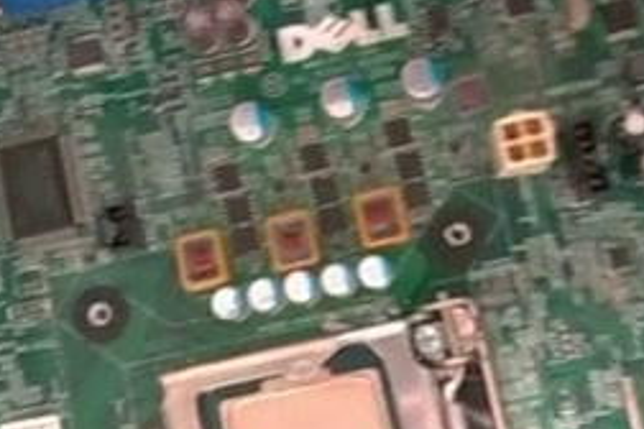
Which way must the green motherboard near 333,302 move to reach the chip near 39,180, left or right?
left
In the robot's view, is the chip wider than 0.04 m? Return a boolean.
false
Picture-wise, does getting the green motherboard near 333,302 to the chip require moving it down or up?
up
